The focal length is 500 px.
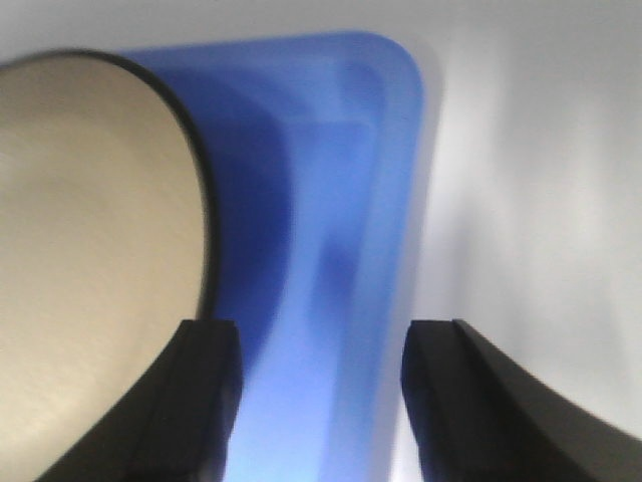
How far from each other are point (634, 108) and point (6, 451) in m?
0.289

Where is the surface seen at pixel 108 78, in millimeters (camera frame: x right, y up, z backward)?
(-91, 63, -215)

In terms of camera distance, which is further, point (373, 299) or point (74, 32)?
point (74, 32)

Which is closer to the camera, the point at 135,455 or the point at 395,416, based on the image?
the point at 135,455

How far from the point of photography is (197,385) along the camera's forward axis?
0.286 ft

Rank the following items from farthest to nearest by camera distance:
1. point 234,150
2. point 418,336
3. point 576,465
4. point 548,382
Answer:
point 234,150 > point 548,382 > point 418,336 > point 576,465

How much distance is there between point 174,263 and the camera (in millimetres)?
186

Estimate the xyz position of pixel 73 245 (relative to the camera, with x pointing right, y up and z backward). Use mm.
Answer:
(-112, -9, -227)

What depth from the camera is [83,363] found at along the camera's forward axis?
208mm

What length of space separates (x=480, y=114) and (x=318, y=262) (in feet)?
0.314

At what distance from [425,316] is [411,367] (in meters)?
0.093

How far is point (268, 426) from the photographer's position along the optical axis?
0.652 feet

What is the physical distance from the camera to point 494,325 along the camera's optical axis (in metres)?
0.187

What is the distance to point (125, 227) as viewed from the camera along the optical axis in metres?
0.214

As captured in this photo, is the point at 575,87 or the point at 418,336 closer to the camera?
the point at 418,336

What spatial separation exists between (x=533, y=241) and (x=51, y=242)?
211 millimetres

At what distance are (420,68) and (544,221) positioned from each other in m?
0.091

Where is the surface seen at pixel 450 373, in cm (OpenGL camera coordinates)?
(2.4, -2.8, -9.2)

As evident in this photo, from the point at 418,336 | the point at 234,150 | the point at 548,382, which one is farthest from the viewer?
the point at 234,150

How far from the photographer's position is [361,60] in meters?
0.218

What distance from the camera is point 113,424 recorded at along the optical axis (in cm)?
7.6

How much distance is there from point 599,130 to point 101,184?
0.694 feet

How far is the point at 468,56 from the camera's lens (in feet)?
0.750
